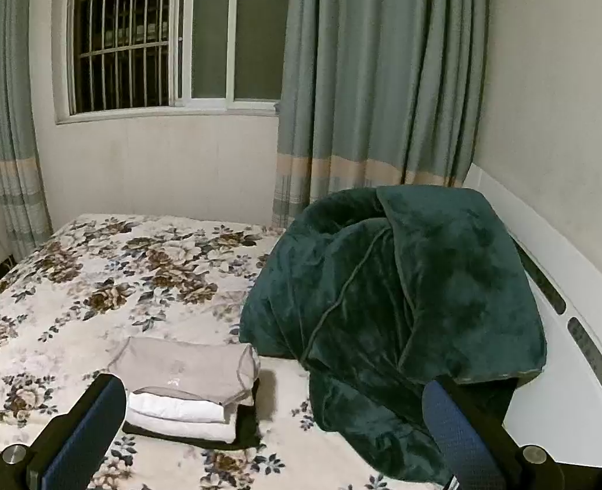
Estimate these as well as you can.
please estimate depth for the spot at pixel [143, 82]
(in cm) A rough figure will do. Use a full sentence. The spot at pixel [143, 82] appears at a camera distance of 175 centimetres.
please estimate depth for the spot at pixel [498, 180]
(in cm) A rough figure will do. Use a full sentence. The spot at pixel [498, 180] appears at a camera distance of 121 centimetres.
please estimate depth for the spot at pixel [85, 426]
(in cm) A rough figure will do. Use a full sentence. The spot at pixel [85, 426] appears at a camera distance of 8 centimetres.
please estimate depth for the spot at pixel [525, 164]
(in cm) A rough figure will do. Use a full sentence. The spot at pixel [525, 164] appears at a camera distance of 102 centimetres.
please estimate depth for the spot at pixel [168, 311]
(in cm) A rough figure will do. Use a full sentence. The spot at pixel [168, 311] appears at a camera distance of 103 centimetres.
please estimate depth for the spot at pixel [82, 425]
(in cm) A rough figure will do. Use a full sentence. The spot at pixel [82, 425] appears at a camera distance of 8 centimetres.
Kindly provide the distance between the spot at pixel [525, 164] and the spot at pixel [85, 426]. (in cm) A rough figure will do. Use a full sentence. The real-world distance between the spot at pixel [525, 164] and the spot at pixel [85, 426] is approximately 129 centimetres.
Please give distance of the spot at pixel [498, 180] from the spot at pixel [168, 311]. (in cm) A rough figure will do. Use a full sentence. The actual distance between the spot at pixel [498, 180] and the spot at pixel [168, 311] is close to 125 centimetres.
